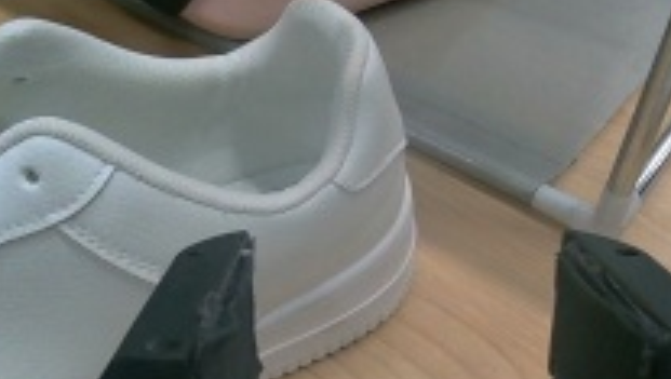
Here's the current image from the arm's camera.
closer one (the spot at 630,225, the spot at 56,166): the spot at 56,166
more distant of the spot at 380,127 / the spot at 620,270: the spot at 380,127
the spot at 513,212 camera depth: 29 centimetres
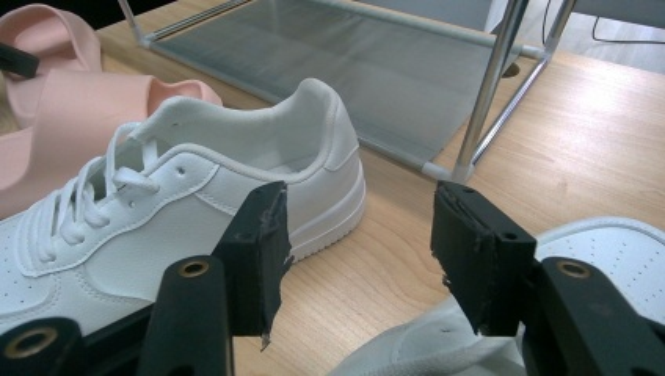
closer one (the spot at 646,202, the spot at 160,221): the spot at 160,221
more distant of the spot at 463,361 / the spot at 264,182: the spot at 264,182
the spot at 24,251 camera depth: 18 centimetres
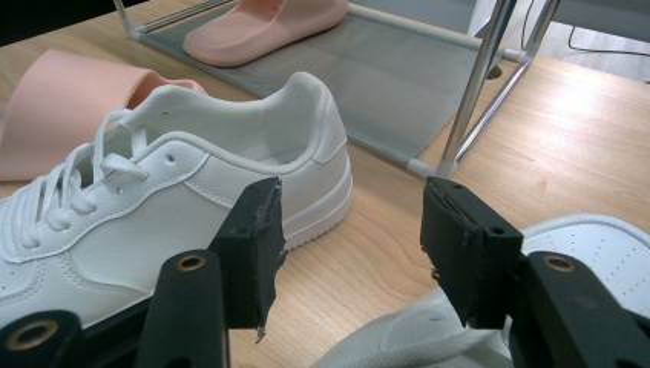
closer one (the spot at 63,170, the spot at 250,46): the spot at 63,170
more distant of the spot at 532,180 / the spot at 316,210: the spot at 532,180
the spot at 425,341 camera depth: 10 centimetres
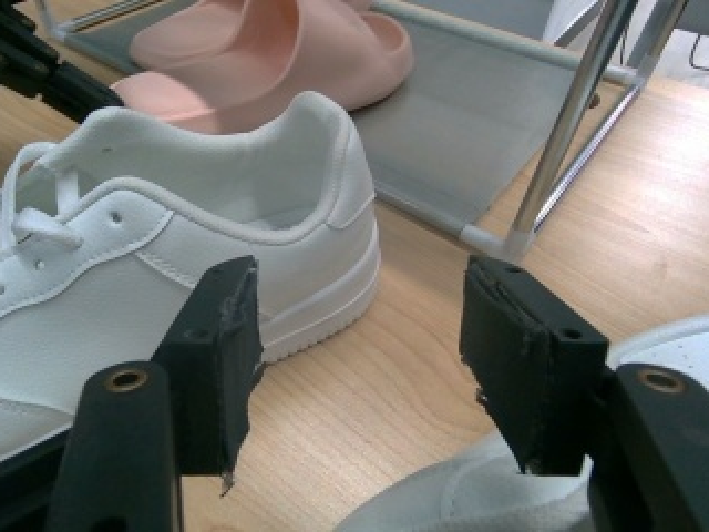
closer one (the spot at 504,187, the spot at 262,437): the spot at 262,437
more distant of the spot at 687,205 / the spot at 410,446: the spot at 687,205
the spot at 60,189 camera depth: 18 centimetres
